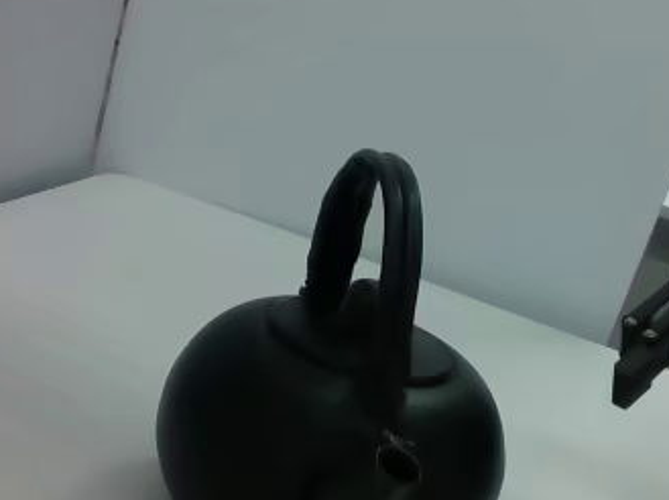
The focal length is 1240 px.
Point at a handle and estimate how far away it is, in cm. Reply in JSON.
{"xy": [371, 169], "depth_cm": 42.6}
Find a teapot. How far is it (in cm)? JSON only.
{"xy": [330, 442], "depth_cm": 39.2}
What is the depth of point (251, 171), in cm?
86.4
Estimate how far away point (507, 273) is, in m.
0.839
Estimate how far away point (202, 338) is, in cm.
45.3
